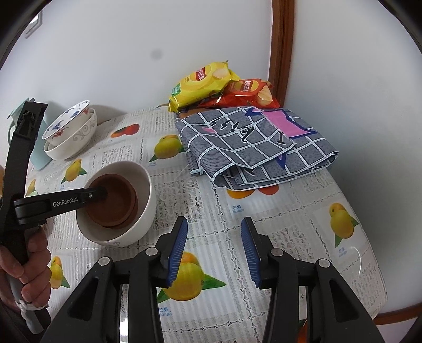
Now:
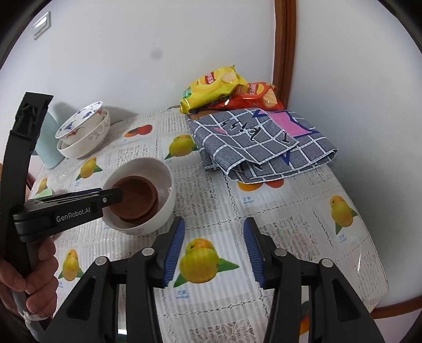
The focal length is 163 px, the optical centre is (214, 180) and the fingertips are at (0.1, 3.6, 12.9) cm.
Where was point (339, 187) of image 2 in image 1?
[339, 194]
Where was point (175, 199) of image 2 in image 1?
[157, 206]
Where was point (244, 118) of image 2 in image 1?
[236, 117]
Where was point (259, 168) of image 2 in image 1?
[251, 173]
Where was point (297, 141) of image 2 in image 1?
[294, 142]
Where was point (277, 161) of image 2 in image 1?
[271, 164]
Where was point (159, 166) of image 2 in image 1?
[139, 170]
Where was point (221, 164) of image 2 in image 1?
[206, 169]
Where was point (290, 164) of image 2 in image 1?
[286, 168]
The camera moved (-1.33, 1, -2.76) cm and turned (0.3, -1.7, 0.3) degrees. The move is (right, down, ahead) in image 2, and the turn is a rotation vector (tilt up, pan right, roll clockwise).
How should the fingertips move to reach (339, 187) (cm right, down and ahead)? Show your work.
In image 1: (339, 194)
Lens distortion: too large to triangulate
Estimated depth ≈ 24.5 cm
Right of the camera ≈ 24.2 cm
Down from the camera ≈ 1.5 cm
Offset = (right, down, depth) − fingertips = (24.2, 1.5, 24.5) − (0.1, 3.6, 12.9) = (24.1, -2.1, 11.6) cm
Would closing now pinch that exact spot? no
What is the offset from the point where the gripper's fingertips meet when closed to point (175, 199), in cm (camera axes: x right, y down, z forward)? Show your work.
In image 1: (157, 206)
Lens distortion: too large to triangulate
Estimated depth ≈ 21.5 cm
Right of the camera = (x − centre x) × depth / focal length = (175 − 214) × 21.5 / 163 = -5.1 cm
Down from the camera = (y − centre y) × depth / focal length = (199 − 180) × 21.5 / 163 = 2.5 cm
Offset = (right, down, depth) − fingertips = (-5.1, 2.5, 21.5) − (0.1, 3.6, 12.9) = (-5.2, -1.1, 8.6) cm
Would closing now pinch that exact spot? no
